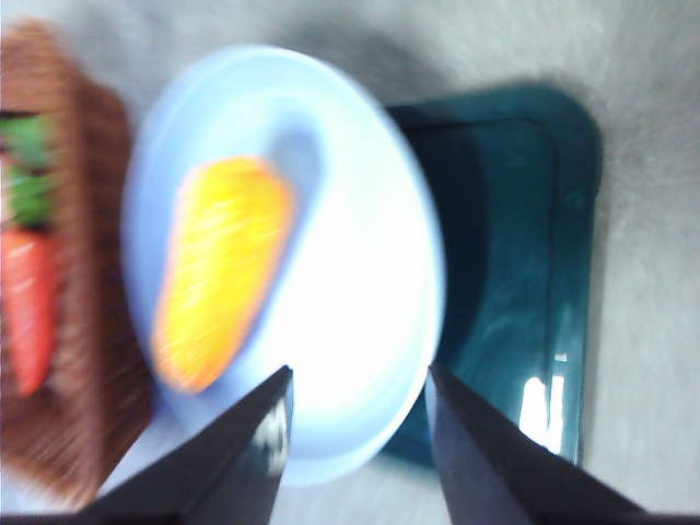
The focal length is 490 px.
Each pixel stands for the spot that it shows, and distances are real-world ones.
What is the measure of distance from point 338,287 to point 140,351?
0.165 meters

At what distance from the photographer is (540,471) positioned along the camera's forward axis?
0.074m

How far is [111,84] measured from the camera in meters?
0.338

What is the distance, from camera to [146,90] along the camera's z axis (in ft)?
1.038

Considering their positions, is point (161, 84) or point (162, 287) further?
point (161, 84)

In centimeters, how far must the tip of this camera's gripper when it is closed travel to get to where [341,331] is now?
11.2

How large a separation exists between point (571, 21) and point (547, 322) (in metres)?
0.106

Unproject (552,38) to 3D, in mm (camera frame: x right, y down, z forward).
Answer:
(68, -78, 175)

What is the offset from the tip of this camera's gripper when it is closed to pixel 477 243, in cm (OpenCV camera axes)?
(4.6, -3.7, 7.2)

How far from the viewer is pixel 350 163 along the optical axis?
21.7 cm

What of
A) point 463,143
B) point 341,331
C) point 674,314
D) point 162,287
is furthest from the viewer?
point 162,287

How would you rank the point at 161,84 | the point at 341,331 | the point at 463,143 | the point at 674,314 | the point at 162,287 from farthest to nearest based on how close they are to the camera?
the point at 161,84 > the point at 162,287 > the point at 341,331 > the point at 463,143 > the point at 674,314

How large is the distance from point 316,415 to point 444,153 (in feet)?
0.458

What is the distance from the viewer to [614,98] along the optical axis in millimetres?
166

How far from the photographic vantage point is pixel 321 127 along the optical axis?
8.84 inches

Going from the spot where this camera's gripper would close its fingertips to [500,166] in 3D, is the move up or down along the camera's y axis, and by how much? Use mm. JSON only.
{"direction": "up", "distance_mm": 65}

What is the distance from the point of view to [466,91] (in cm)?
19.5

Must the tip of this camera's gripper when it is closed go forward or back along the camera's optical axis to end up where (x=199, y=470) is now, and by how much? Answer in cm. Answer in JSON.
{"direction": "back", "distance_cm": 4.8}

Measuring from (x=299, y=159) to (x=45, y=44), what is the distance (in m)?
0.152

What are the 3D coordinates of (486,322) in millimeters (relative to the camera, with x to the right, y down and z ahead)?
(51, 24, 196)

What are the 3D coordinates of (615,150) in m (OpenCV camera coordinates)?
(0.087, -0.037, 0.167)

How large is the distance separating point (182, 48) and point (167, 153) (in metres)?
0.074

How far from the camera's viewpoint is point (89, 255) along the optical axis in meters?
0.277

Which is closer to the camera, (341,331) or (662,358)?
(662,358)

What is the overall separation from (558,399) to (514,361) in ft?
0.065

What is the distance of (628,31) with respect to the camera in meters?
0.161

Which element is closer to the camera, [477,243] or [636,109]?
[636,109]
